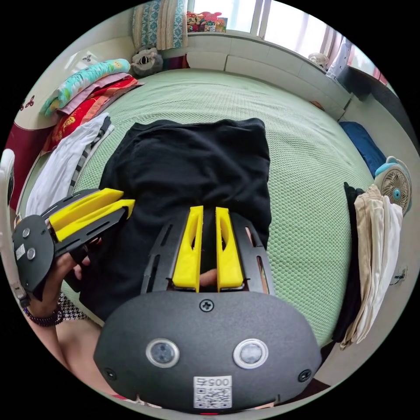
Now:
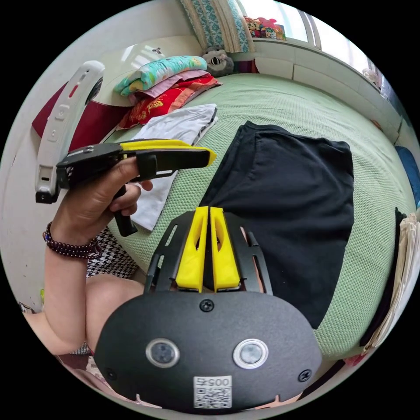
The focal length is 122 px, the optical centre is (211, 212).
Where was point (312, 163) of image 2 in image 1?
[202, 154]
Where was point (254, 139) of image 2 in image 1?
[132, 145]
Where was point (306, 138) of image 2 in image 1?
[201, 124]
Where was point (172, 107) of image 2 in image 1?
[83, 121]
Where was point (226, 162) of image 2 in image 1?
[102, 182]
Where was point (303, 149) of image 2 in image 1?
[192, 139]
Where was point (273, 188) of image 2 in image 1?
[145, 203]
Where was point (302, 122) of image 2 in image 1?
[209, 108]
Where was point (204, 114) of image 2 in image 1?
[91, 129]
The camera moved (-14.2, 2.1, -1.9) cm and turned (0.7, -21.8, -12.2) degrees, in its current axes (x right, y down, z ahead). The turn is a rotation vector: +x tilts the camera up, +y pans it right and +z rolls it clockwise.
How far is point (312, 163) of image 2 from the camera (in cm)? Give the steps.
Same point in image 1: (202, 154)
Lens distortion: too large to triangulate
Depth by eye ≈ 20.2 cm
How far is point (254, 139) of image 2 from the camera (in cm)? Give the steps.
Same point in image 1: (132, 145)
Lens distortion: too large to triangulate
Depth by eye ≈ 24.6 cm
